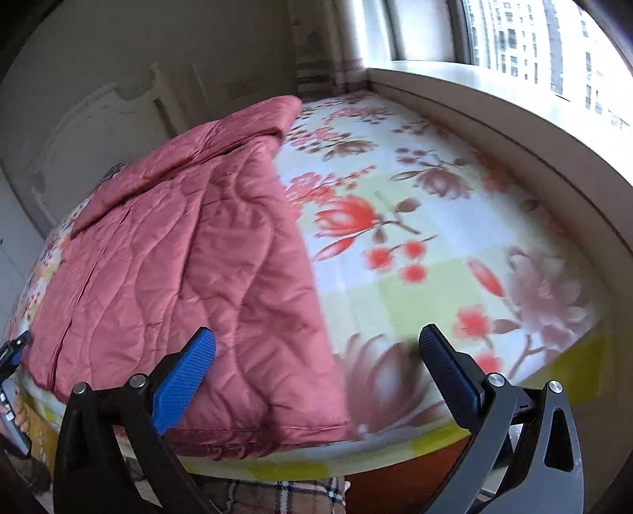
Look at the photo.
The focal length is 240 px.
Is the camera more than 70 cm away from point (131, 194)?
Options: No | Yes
No

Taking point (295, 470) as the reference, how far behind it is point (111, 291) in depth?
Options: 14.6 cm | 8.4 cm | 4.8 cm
8.4 cm

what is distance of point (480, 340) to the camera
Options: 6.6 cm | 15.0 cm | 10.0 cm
10.0 cm

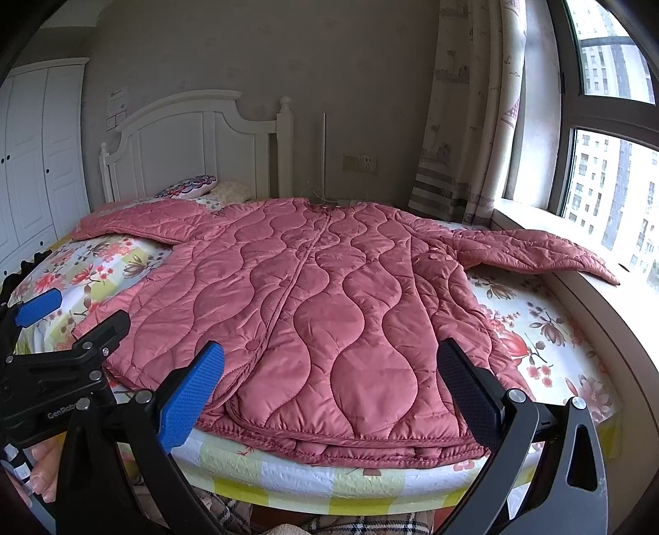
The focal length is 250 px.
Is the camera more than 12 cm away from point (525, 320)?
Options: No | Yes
Yes

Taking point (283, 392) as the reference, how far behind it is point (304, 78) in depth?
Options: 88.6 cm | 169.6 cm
88.6 cm

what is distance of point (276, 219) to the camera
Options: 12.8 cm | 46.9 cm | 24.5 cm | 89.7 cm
46.9 cm

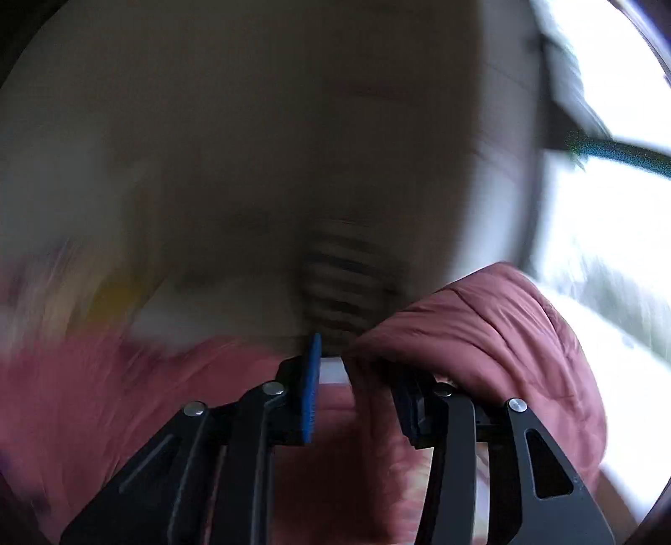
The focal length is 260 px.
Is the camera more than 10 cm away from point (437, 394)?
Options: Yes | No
No

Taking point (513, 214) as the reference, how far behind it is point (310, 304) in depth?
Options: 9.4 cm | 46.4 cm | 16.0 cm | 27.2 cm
27.2 cm

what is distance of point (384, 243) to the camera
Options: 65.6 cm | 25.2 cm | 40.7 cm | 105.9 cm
65.6 cm

